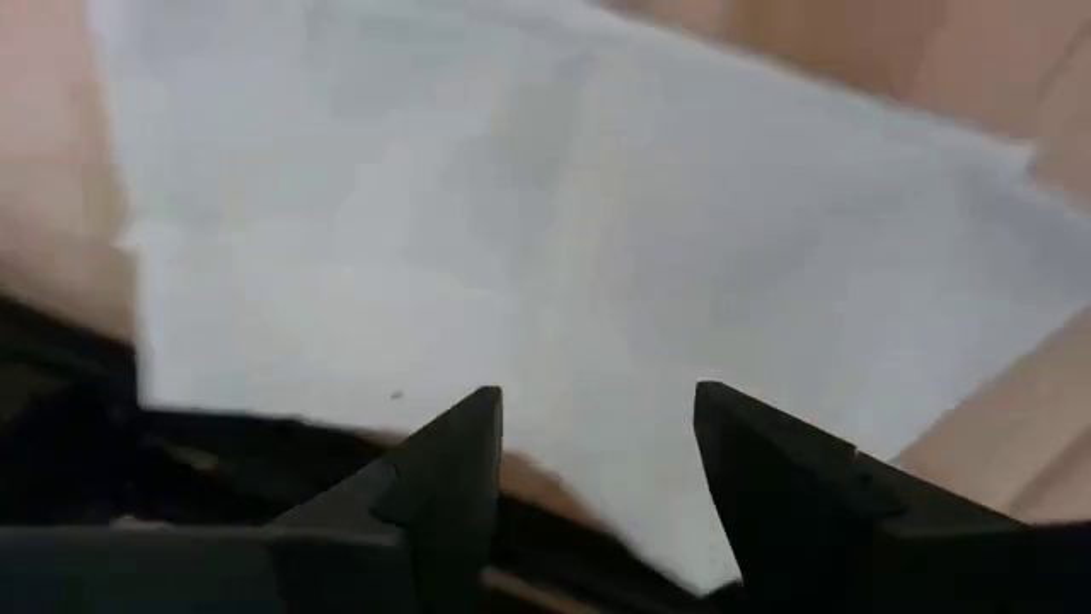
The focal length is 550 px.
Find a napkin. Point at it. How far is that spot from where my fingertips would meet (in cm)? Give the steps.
Where the fingertips would meet: at (601, 409), depth ≈ 11.0 cm
Napkin: at (563, 256), depth ≈ 15.8 cm
Ahead = object depth − fingertip depth = 15.8 − 11.0 = 4.8 cm
Right of the fingertips ≈ -0.6 cm
Down from the fingertips ≈ -3.5 cm
Total distance = √(ahead² + right² + down²) = √(4.8² + (-0.6)² + (-3.5)²) = 6.0 cm
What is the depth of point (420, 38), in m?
0.140
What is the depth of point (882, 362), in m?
0.151
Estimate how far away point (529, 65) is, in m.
0.137
